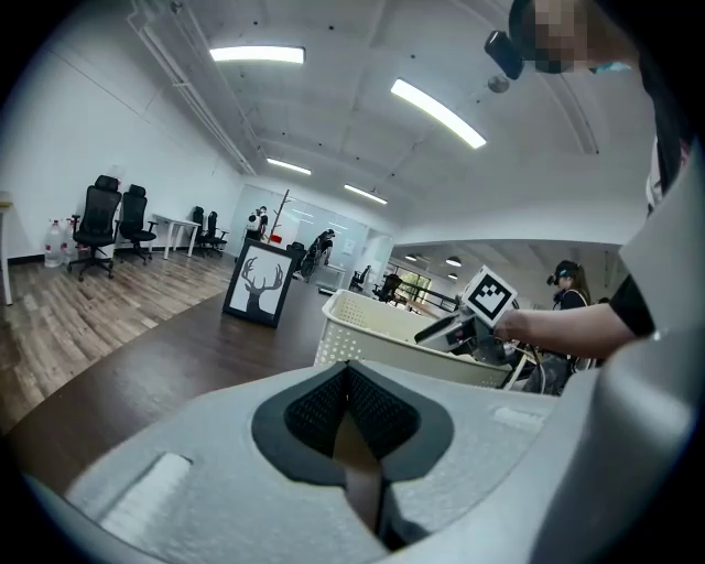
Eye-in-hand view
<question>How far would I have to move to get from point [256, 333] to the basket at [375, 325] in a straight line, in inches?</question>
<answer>About 12.1 inches.</answer>
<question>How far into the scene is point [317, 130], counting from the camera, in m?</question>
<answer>About 3.016 meters.</answer>
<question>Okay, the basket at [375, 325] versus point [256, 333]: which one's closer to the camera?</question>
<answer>Point [256, 333].</answer>
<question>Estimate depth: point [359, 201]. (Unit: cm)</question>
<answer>About 489.6 centimeters.</answer>
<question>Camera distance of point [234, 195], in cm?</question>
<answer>About 421.0 centimeters.</answer>
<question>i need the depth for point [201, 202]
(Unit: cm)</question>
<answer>About 305.1 centimeters.</answer>
